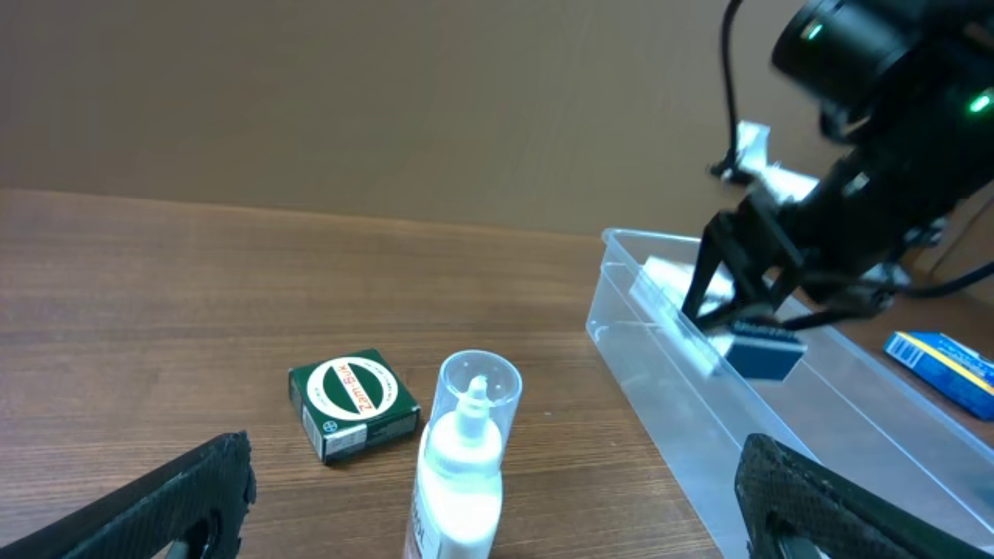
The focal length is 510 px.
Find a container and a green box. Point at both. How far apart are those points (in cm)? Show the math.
Container: pixel (844, 412), depth ≈ 36.0 cm
Green box: pixel (357, 409), depth ≈ 30.8 cm
Gap across the image ≈ 33.5 cm
Depth gap = 36.0 − 30.8 = 5.2 cm
Total distance = √(gap across the image² + depth gap²) = √(33.5² + 5.2²) = 33.9 cm
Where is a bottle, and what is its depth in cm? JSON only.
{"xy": [477, 393], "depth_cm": 17.7}
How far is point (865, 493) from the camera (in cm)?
6.9
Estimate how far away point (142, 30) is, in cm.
45.6
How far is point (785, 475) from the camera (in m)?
0.080
